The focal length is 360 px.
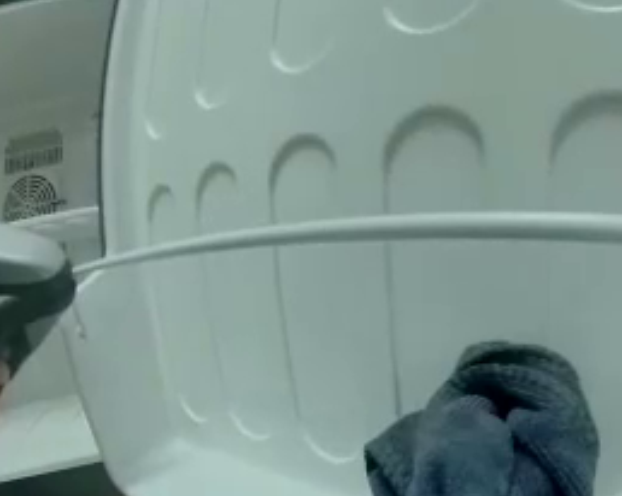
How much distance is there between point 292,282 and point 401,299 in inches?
2.21

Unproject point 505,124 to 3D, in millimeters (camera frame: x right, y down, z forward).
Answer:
(56, -42, 106)

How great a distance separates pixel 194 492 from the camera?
204 mm

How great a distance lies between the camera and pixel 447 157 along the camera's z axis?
4.71 inches

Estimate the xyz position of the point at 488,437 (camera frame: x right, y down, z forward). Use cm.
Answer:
(4.4, 5.0, 8.0)

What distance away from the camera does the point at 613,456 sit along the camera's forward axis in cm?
7.5

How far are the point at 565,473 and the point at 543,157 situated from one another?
95 mm

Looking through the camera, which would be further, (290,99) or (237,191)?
(237,191)

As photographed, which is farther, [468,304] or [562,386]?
[468,304]

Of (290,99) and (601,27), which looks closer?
(601,27)

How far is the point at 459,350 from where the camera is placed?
0.381ft

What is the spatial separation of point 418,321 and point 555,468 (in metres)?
0.071

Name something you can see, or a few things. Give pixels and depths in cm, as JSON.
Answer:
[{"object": "liner", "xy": [435, 109], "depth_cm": 12.3}, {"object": "cloth", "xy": [493, 446], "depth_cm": 7.7}]

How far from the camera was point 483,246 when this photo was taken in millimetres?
110

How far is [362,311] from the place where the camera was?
145 mm

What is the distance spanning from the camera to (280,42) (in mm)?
177

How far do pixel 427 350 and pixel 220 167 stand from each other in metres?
0.141

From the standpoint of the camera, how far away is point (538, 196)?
0.098 m
